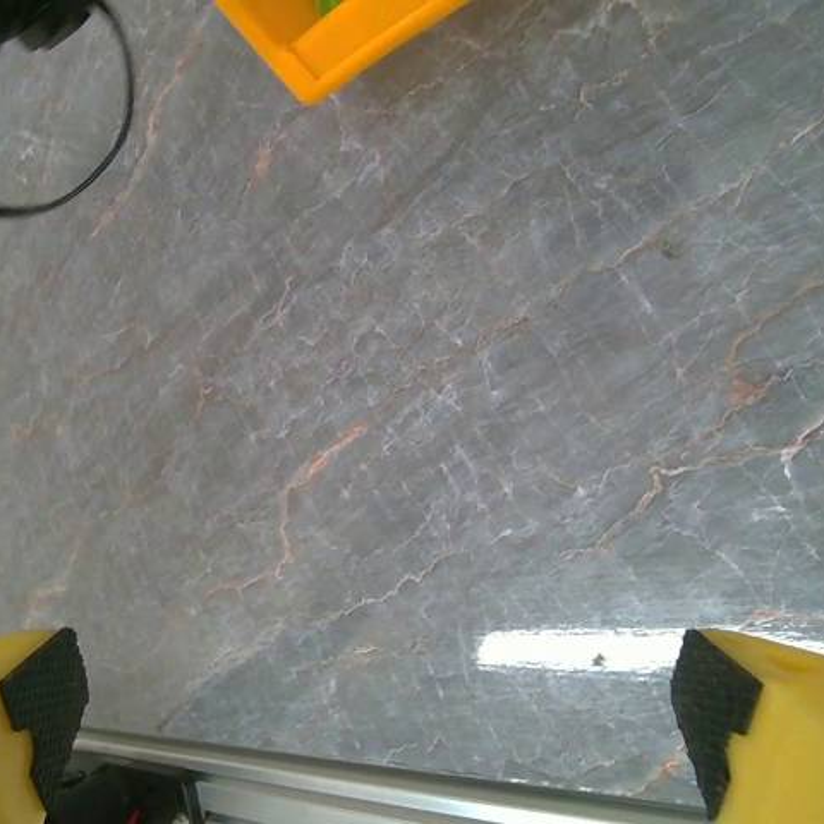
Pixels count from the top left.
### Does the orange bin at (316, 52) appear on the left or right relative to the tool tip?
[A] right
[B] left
B

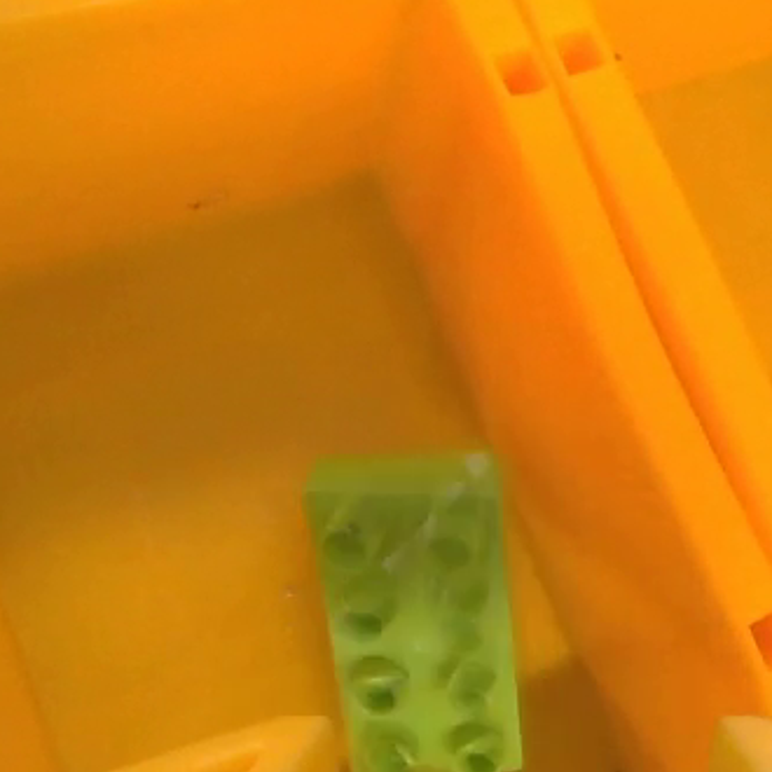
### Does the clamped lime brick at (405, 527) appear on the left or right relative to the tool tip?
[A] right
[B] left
B

